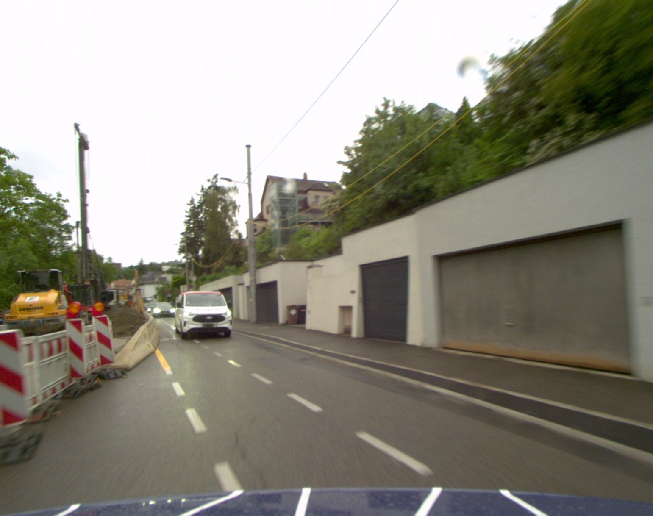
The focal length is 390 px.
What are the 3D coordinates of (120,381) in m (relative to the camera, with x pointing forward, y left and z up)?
(7.50, 4.25, -2.52)

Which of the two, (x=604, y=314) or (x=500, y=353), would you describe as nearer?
(x=604, y=314)

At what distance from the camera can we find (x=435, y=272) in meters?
9.44

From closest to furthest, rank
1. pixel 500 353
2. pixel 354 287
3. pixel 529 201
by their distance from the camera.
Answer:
pixel 529 201 → pixel 500 353 → pixel 354 287

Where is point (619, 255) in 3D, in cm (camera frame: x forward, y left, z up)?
(589, -427, 1)

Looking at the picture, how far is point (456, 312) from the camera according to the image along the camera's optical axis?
29.1 feet

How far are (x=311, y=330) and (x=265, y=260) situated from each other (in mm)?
27144

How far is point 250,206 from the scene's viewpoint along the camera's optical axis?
22.5 m

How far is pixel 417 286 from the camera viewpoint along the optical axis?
33.7 ft

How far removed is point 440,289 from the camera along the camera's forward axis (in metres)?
9.36

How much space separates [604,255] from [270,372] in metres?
6.38

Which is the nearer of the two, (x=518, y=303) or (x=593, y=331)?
(x=593, y=331)

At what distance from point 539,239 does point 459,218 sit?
6.42 feet

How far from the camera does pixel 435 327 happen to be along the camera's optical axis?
936cm

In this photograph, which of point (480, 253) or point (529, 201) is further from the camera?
point (480, 253)

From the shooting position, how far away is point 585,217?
6173 mm

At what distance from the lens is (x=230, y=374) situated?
8.16 meters

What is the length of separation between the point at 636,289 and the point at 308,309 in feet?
38.1

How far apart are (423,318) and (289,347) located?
169 inches

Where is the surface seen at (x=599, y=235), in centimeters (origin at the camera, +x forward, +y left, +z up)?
(615, -413, 32)

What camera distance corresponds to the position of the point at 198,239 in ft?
199

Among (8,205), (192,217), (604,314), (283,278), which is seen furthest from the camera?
(192,217)

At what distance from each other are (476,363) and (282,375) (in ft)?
13.2
